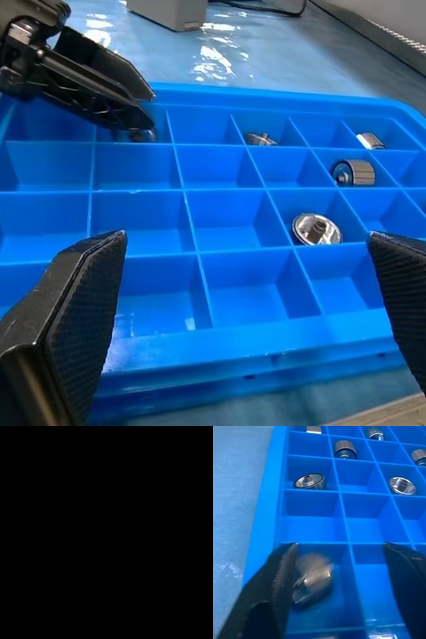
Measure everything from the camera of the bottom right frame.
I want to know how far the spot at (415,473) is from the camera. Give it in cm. 20.1 cm.
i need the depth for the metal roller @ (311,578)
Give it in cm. Depth: 11.4 cm.
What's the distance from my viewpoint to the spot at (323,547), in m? The spot at (323,547) sits about 0.125 m away.
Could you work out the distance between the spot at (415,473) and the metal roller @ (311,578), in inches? Around 7.0 in, point to point.
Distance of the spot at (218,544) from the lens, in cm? Around 15.0 cm.
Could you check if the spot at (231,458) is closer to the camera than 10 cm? No.
